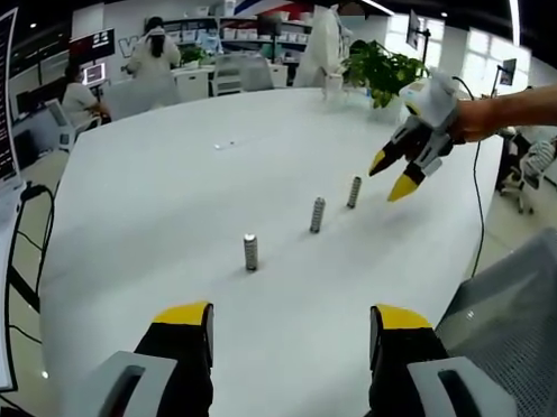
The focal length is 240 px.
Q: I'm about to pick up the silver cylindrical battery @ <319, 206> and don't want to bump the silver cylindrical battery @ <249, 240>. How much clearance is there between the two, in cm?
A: 10
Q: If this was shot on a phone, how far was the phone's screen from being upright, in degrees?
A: 39
